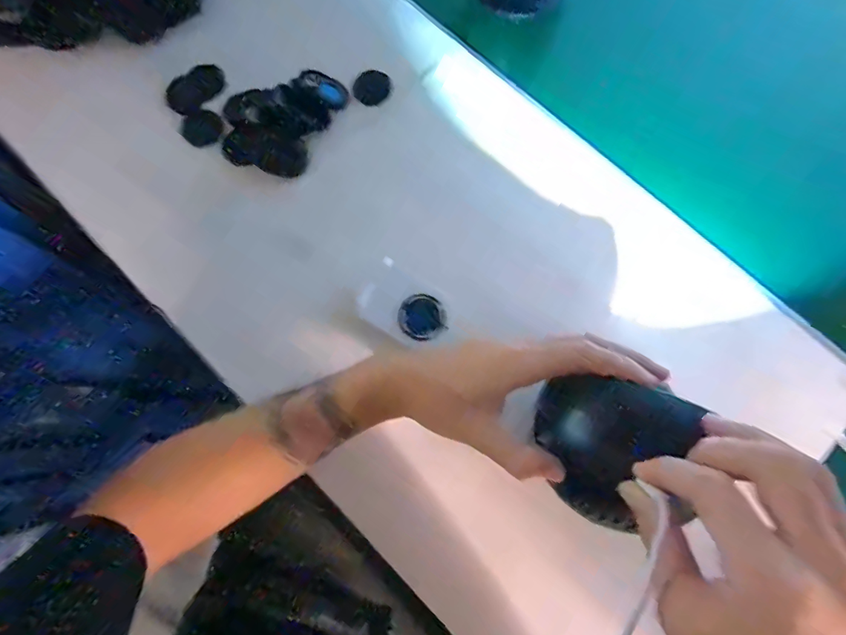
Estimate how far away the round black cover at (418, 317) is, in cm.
37.5
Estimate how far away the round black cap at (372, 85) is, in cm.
43.1
